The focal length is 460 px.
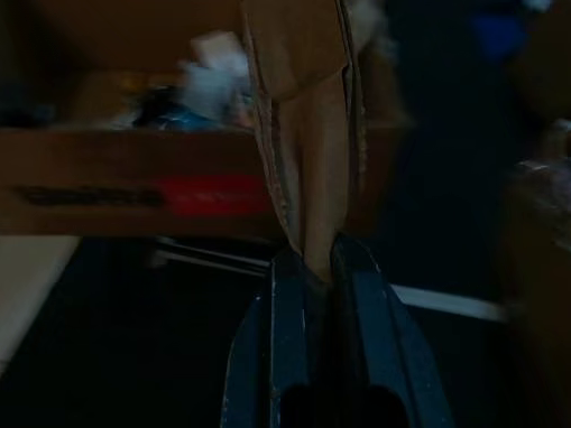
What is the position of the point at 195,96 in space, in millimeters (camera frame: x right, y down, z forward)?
(-98, -128, 493)

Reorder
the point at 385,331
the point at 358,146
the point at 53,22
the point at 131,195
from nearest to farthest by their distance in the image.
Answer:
the point at 385,331
the point at 358,146
the point at 131,195
the point at 53,22

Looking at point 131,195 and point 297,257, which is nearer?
point 297,257

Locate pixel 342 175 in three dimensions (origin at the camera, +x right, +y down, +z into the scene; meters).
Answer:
(0.013, -0.009, 0.101)

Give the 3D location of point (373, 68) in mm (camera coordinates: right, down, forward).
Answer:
(79, -132, 410)

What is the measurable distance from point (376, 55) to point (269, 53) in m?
0.322

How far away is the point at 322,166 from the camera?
10.1 cm

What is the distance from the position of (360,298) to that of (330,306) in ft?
0.041

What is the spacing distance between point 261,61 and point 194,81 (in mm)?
398

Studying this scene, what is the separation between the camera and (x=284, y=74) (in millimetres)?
113

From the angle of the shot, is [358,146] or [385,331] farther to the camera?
[358,146]

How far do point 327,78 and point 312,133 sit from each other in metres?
0.014

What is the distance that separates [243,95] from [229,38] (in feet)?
0.398

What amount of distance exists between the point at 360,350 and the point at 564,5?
46.36 inches

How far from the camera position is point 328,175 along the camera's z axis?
0.330 feet

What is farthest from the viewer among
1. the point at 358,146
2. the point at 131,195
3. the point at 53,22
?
the point at 53,22

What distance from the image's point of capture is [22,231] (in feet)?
1.583

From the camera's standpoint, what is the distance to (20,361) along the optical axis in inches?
32.73

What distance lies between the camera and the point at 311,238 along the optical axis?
0.098 meters

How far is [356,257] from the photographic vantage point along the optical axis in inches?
3.51

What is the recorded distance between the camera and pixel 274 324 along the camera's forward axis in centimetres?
7.5

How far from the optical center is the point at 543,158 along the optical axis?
0.622 m

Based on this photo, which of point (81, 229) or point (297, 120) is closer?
point (297, 120)
